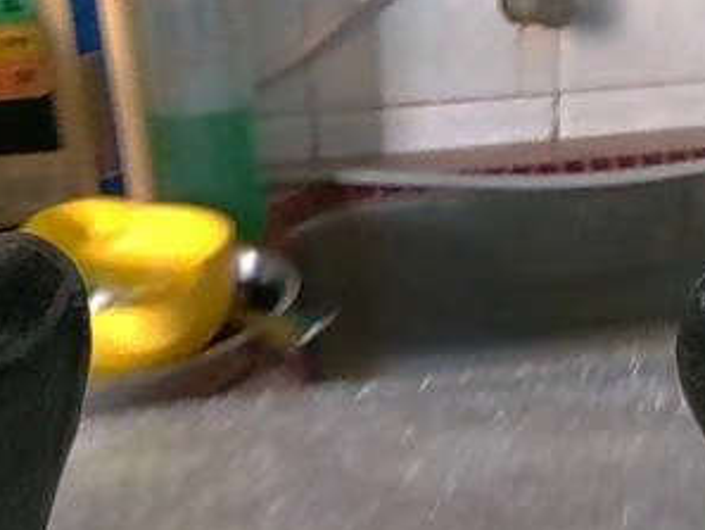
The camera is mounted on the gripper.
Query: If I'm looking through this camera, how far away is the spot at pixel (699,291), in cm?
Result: The spot at pixel (699,291) sits about 10.2 centimetres away.
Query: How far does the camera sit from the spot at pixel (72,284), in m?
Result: Approximately 0.094 metres.
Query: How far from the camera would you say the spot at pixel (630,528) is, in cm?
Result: It's 27.3 centimetres away.
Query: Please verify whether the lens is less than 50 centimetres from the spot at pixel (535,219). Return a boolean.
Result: false
